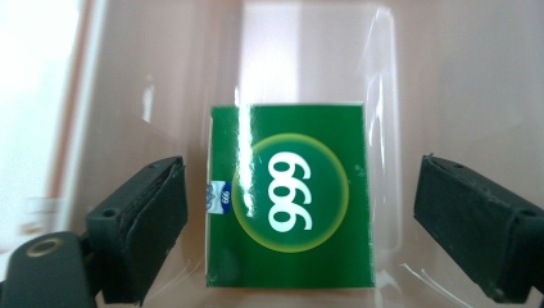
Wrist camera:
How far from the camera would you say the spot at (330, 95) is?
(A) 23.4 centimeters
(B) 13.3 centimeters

(A)

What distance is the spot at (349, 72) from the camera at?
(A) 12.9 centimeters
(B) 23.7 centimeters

(B)

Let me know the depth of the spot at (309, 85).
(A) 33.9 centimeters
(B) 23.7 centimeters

(B)

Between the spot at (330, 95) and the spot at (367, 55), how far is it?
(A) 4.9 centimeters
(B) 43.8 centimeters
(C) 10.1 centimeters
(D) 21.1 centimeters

(A)

